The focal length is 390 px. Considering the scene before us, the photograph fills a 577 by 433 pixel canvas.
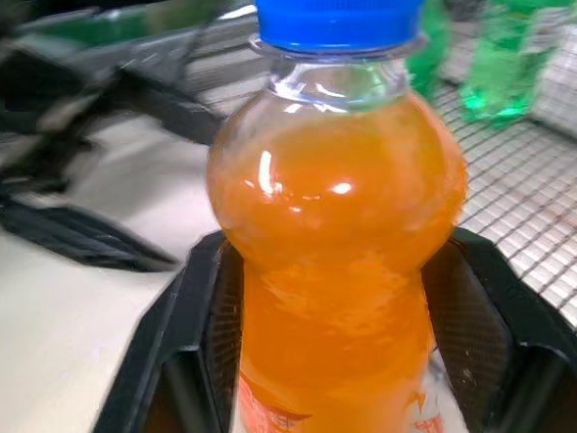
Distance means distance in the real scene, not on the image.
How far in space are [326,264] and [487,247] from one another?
0.033 m

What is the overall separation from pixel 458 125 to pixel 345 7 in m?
0.322

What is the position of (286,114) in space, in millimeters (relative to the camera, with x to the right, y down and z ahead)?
(0, -19, 71)

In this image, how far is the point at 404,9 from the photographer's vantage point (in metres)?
0.060

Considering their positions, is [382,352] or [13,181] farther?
[13,181]

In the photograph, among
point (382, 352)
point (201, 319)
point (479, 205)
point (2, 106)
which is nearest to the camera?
point (201, 319)

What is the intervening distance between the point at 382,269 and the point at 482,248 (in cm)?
2.2

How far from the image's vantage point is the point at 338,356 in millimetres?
88

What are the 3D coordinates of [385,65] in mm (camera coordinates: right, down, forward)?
(16, -26, 66)

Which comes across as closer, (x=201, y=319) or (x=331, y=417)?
(x=201, y=319)

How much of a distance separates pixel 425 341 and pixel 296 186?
58mm

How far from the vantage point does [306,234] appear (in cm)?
6.8

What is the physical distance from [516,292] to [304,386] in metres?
0.053

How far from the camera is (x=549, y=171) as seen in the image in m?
0.298

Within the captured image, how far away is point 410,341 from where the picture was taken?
3.62 inches

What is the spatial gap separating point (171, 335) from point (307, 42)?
52 mm

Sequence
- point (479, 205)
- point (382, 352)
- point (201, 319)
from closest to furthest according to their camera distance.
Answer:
point (201, 319) → point (382, 352) → point (479, 205)

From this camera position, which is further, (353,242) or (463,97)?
(463,97)

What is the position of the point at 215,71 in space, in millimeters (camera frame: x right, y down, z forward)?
(-68, -134, 356)

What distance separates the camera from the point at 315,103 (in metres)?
0.070

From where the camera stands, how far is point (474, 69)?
30.7 cm

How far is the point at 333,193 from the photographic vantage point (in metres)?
0.066

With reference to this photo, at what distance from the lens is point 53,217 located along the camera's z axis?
14.7 cm
